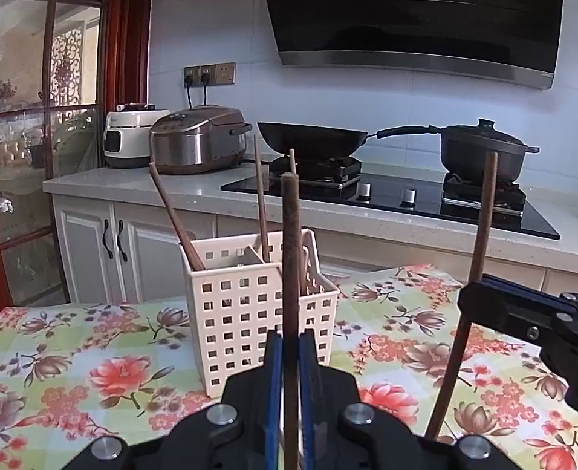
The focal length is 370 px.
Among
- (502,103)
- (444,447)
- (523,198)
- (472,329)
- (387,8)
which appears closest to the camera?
(444,447)

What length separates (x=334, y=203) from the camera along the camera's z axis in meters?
0.79

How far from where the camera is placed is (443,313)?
1.748 feet

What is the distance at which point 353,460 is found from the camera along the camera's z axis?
6.6 centimetres

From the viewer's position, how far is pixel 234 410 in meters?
0.08

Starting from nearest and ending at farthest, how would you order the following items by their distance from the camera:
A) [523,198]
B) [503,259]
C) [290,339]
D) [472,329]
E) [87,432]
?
[290,339] → [87,432] → [472,329] → [503,259] → [523,198]

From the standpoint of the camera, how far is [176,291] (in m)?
1.01

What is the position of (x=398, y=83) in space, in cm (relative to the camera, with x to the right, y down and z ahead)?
(36.5, -51.0, 114.2)

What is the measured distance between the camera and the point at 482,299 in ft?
0.46

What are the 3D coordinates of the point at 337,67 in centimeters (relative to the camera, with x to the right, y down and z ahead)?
(16.8, -58.5, 120.5)

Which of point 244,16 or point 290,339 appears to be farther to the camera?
point 244,16

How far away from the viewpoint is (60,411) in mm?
305

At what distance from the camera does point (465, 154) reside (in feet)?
2.62

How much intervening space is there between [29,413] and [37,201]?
127.8 centimetres

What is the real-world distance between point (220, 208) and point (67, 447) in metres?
0.63

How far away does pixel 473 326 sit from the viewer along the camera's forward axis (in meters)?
0.50

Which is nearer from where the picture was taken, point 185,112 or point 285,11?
point 285,11

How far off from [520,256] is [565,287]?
13.0cm

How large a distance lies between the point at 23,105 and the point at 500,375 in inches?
64.50

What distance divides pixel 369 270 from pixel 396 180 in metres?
0.44

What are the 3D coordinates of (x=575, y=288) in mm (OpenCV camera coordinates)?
(562, 99, 568)

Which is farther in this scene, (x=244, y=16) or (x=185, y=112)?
(x=244, y=16)

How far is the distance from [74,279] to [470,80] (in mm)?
1558
